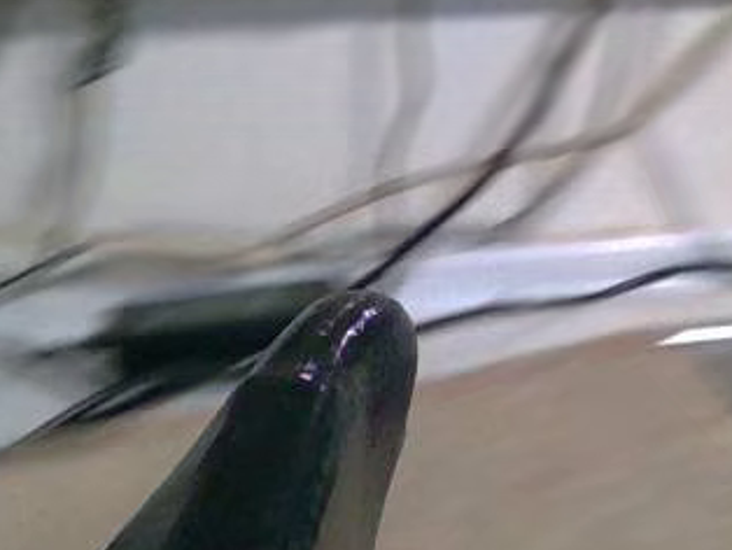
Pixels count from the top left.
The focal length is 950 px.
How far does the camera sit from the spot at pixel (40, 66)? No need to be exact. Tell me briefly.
53 centimeters, roughly.
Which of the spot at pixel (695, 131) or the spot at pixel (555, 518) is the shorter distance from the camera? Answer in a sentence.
The spot at pixel (555, 518) is the nearer one.
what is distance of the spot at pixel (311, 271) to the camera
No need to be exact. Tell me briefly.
Somewhere near 55 centimeters.
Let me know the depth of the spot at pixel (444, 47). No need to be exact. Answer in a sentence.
Its depth is about 53 centimeters.
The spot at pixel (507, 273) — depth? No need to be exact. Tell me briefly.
Around 56 centimeters.
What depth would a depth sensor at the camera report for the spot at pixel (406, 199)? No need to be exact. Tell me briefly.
Roughly 56 centimeters.
